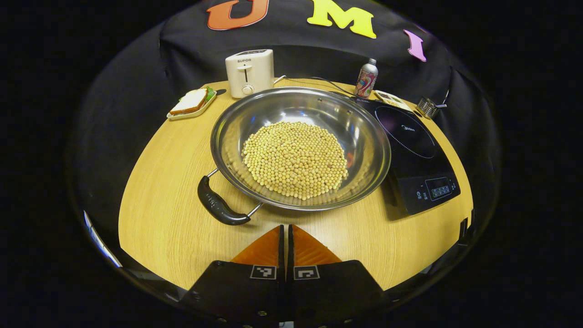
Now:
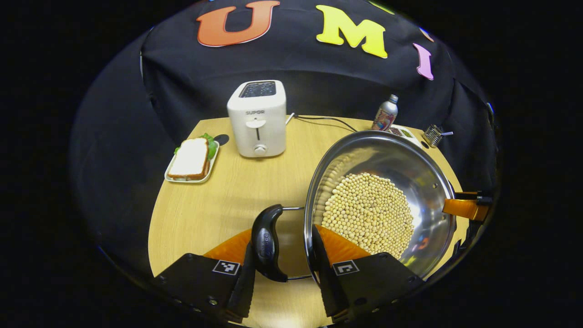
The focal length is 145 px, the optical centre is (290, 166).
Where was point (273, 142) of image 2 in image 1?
[258, 84]
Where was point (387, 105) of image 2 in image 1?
[367, 65]
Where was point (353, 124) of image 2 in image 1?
[341, 86]
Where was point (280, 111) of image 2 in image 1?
[264, 60]
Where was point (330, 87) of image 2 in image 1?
[320, 58]
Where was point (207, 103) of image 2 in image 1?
[211, 72]
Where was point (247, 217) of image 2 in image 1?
hidden
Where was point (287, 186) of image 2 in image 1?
hidden
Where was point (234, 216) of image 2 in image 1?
hidden
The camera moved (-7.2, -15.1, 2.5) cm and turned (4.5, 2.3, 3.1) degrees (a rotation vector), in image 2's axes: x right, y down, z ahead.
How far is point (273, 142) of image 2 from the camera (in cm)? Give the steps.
Same point in image 1: (258, 84)
Lens distortion: too large to triangulate
Depth ≈ 30.8 cm
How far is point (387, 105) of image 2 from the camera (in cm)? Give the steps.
Same point in image 1: (367, 65)
Lens distortion: too large to triangulate
Depth ≈ 32.7 cm
